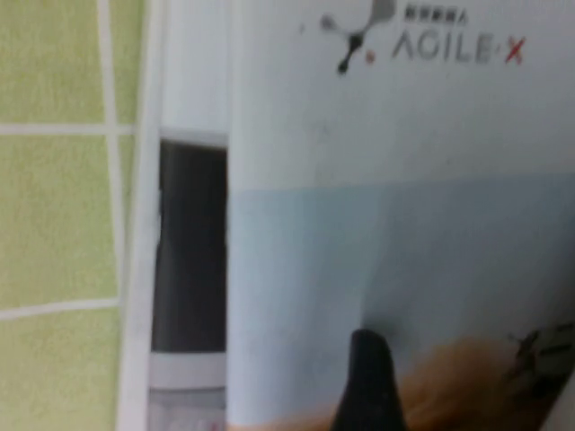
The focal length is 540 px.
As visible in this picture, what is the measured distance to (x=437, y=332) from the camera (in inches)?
5.56

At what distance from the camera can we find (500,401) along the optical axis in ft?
0.51
